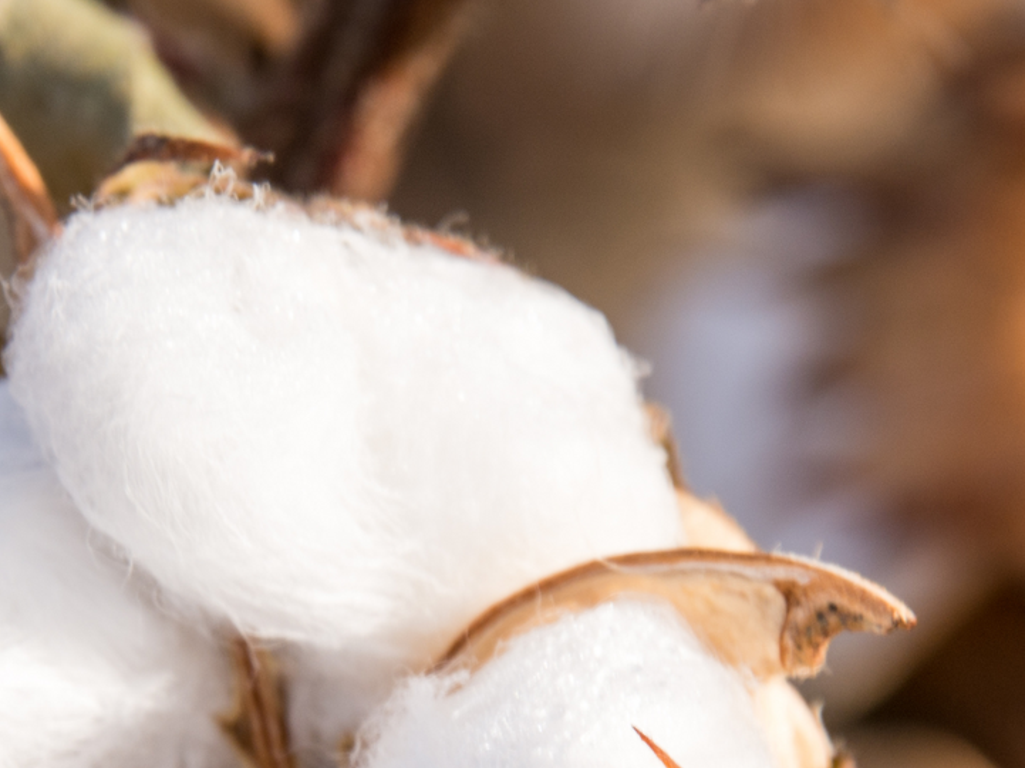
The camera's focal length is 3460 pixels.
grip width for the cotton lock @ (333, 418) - 2.0 centimeters
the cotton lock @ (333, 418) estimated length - 3.2 centimeters
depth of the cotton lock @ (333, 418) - 16.0 centimeters
